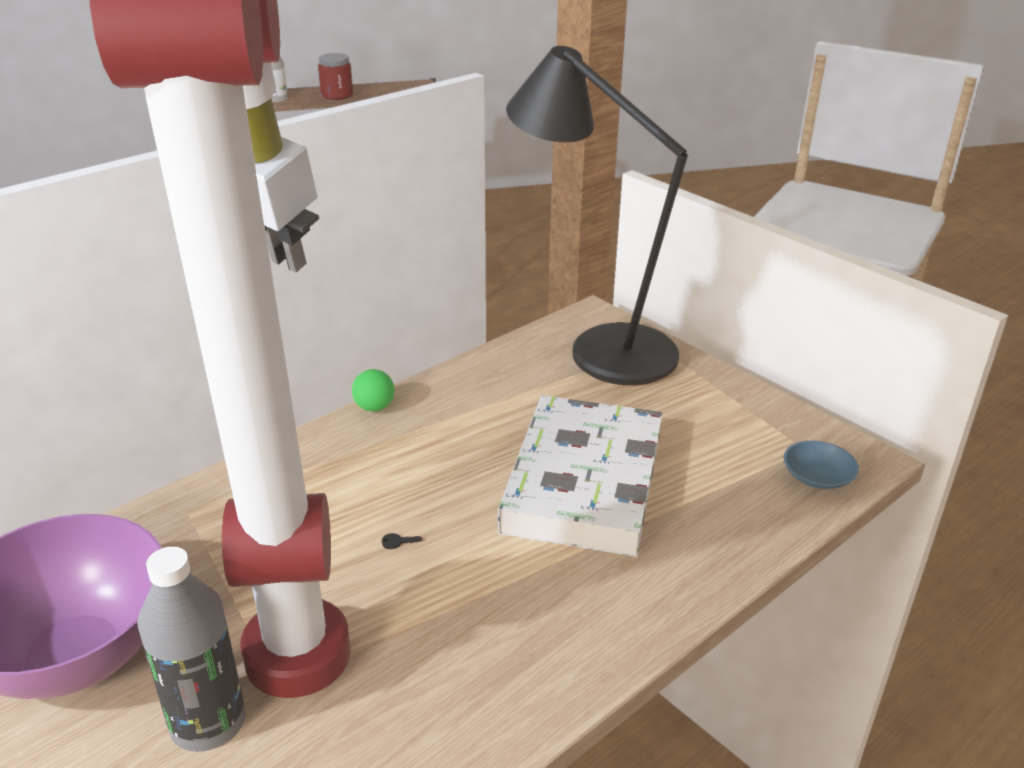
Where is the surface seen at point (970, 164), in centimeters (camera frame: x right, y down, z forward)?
(196.8, -94.2, 421.7)

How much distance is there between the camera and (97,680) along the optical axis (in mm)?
851

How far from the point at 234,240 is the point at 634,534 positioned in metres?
0.553

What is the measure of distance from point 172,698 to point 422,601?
0.263 meters

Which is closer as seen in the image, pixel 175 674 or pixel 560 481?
pixel 175 674

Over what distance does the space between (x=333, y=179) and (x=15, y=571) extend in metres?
0.713

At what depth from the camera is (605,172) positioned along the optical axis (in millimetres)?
2256

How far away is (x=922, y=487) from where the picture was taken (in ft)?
4.134

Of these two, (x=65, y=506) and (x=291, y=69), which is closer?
(x=65, y=506)

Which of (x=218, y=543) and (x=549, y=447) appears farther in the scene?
(x=549, y=447)

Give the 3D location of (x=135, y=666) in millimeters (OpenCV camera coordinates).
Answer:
(-348, 261, 909)

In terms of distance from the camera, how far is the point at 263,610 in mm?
850

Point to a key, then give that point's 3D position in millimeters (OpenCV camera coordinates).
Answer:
(398, 540), at (-121, 167, 1046)

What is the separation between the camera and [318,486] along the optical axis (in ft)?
3.690

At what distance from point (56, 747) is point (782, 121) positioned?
386.6 centimetres

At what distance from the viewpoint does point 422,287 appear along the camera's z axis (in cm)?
163.9

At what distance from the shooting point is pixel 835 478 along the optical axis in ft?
3.739

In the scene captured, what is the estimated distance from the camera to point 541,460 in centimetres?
111.1
